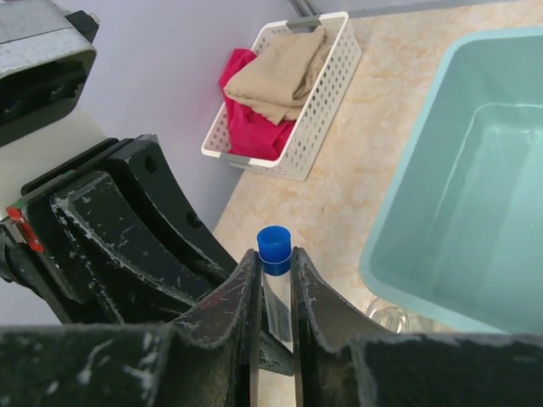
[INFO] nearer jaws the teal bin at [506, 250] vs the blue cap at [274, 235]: The blue cap
